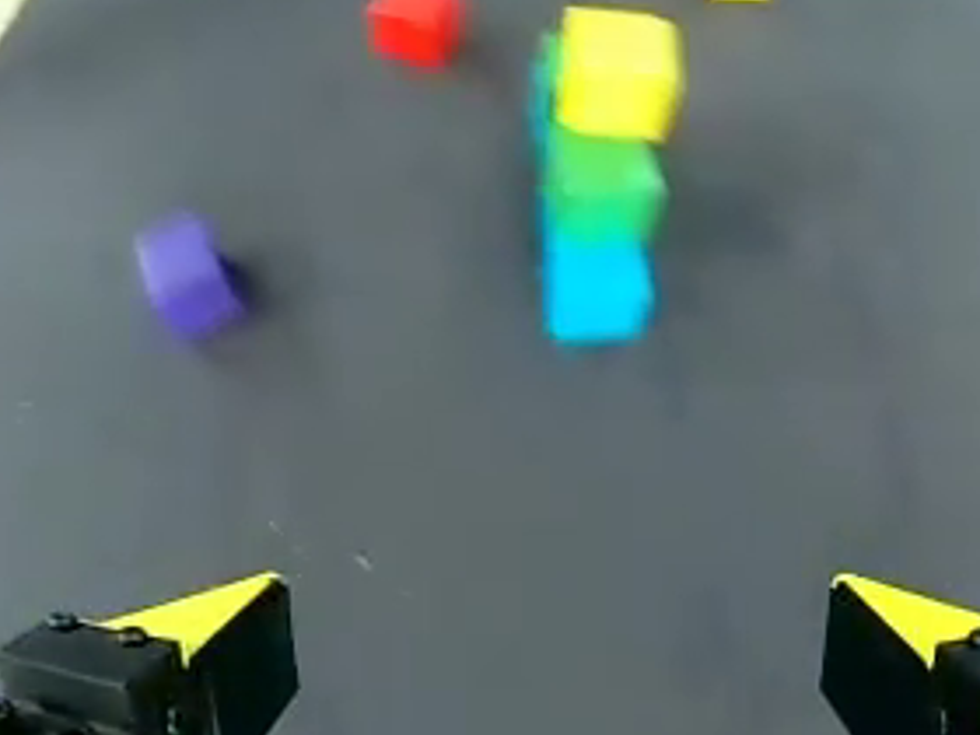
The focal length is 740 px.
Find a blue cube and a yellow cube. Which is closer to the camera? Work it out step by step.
Blue cube: pixel (600, 292), depth ≈ 24.8 cm
Yellow cube: pixel (614, 57), depth ≈ 21.5 cm
Depths: 21.5 < 24.8
Answer: yellow cube
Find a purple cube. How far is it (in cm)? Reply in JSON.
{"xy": [194, 292], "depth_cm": 23.3}
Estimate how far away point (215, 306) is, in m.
0.246
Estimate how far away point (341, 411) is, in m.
0.246
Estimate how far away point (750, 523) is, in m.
0.243
